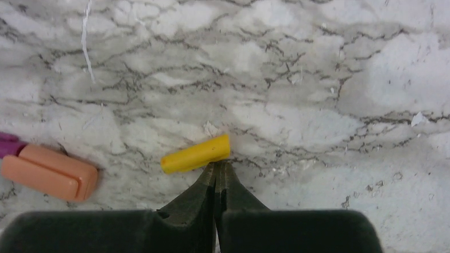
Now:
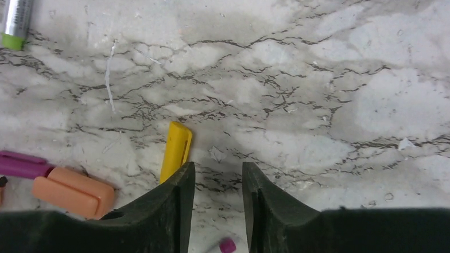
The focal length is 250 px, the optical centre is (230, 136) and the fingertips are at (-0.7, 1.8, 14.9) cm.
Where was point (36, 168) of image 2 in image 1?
[6, 146]
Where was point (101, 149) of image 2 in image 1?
[80, 124]
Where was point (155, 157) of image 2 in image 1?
[143, 133]
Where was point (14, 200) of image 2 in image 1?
out of view
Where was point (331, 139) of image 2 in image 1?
[338, 114]
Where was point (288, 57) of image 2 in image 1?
[293, 18]
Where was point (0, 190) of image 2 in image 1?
out of view
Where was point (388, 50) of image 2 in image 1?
[408, 10]
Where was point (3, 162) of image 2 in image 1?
out of view
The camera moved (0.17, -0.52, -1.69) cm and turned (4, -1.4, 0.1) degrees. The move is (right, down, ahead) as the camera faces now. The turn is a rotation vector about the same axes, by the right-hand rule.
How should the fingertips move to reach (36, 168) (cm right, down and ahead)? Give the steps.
Same point in image 1: (6, 146)
Lens distortion: small
With the camera's turn undone = (6, 146) rotated by (-4, 1.4, -0.1) degrees = (16, 164)
Disparity in x = 16 − 36 = -20 px
Pixels from centre = 16 − 230 = -214 px
Depth = (focal length × move right − pixels from centre × move ahead) / disparity = (250 × 0.17 − (-214) × (-1.69)) / (-20) = (42.5 − 361.66) / (-20) = -319.16 / (-20) = 16.0 cm
Right of the camera ≈ -12.6 cm
Down from the camera ≈ 2.1 cm
From the fingertips = (right, down, depth) − fingertips = (-12.6, 2.1, 16.0) − (-0.7, 1.8, 14.9) = (-11.9, 0.3, 1.1) cm
Between the fingers? no
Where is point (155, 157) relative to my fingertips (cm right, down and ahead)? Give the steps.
Same point in image 1: (143, 133)
Lens distortion: small
With the camera's turn undone = (143, 133) rotated by (-4, 1.4, -0.1) degrees = (150, 151)
Disparity in y = 151 − 157 = -6 px, too small to triangulate
Depth ≈ 16.4 cm
Right of the camera = (x − centre x) × depth / focal length = (155 − 230) × 16.4 / 250 = -4.9 cm
Down from the camera = (y − centre y) × depth / focal length = (157 − 136) × 16.4 / 250 = 1.4 cm
From the fingertips = (right, down, depth) − fingertips = (-4.9, 1.4, 16.4) − (-0.7, 1.8, 14.9) = (-4.2, -0.4, 1.5) cm
Between the fingers? maybe
